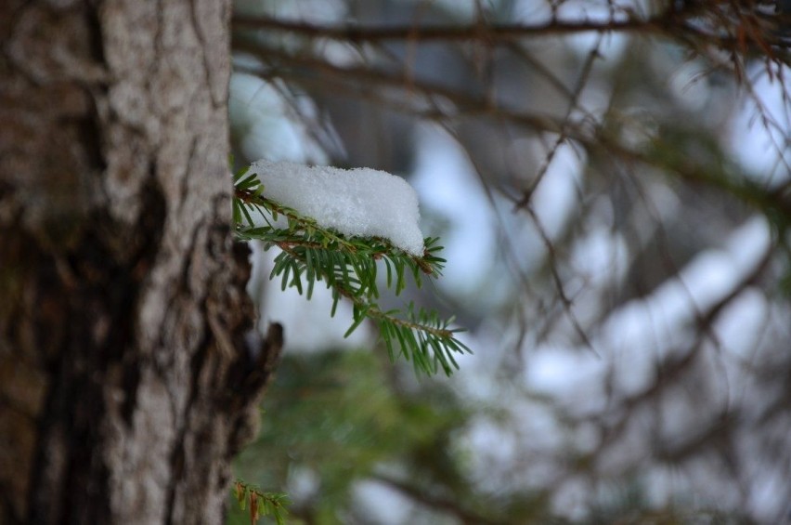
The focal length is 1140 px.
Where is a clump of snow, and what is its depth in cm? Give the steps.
Location: (347, 201)
Edge pixels: (251, 169), (418, 221)
Size in pixels = √((418 − 251)² + (221 − 169)²) = 175 px
Physical size ≈ 7.3 cm
Distance = focal length × physical size / size in pixels = 1140 × 7.3 / 175 = 47.6 cm
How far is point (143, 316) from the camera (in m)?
0.389
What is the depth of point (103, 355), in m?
0.383
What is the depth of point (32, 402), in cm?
37.7
